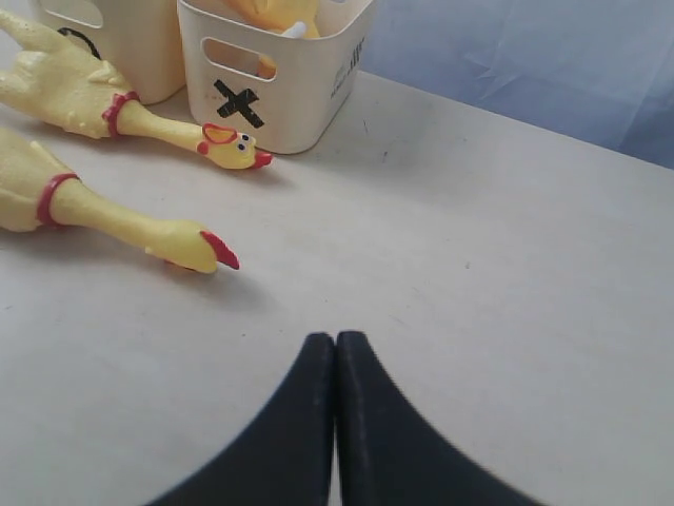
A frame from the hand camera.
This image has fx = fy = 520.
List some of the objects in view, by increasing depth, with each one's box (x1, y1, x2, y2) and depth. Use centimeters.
1. yellow rubber chicken: [0, 128, 239, 273]; 42.1 cm
2. yellow rubber chicken: [0, 9, 273, 170]; 51.9 cm
3. beige plastic basket: [178, 0, 375, 154]; 53.7 cm
4. beige plastic basket: [29, 0, 185, 104]; 54.3 cm

